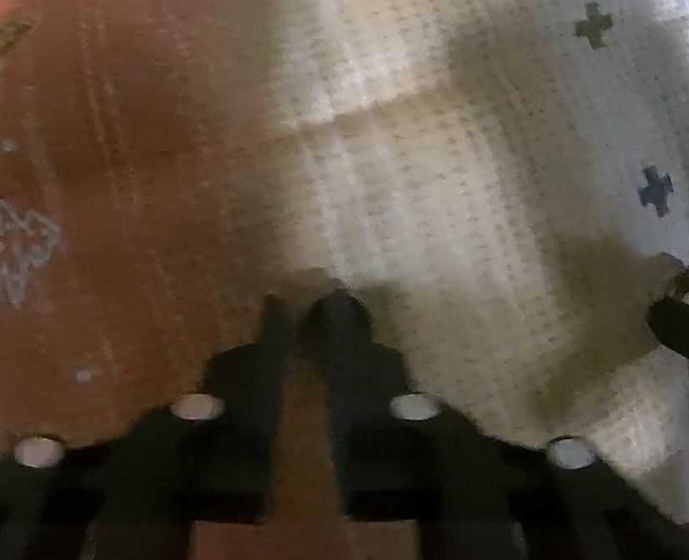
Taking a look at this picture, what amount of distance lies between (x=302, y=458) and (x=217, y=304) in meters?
0.043

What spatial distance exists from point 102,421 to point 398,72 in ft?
0.391

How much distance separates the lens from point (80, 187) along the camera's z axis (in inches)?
4.65

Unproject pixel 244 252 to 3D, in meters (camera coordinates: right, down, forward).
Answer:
(-0.024, -0.006, 0.122)

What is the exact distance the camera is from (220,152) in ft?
0.404

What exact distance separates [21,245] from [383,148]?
3.90 inches

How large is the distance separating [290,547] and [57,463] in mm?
70

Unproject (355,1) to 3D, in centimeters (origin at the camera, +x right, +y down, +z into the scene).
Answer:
(0.4, -7.8, 12.8)

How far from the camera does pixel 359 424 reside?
0.080 meters

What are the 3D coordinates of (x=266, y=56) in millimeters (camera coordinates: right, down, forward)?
(-21, -59, 125)

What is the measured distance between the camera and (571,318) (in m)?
0.130

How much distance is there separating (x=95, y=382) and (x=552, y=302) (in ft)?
0.390

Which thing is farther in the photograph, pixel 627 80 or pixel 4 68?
pixel 627 80

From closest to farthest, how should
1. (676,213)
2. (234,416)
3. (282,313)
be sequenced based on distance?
(234,416) → (282,313) → (676,213)

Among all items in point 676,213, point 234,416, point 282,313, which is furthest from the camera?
point 676,213

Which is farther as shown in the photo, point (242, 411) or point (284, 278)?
point (284, 278)

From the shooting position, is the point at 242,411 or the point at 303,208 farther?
the point at 303,208

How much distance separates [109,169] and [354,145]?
0.210 feet

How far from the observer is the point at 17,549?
49 mm

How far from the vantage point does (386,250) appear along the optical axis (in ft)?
0.412

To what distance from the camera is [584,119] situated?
13.4 centimetres

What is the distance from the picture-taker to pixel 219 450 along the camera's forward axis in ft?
0.245

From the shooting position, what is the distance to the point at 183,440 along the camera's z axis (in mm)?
74
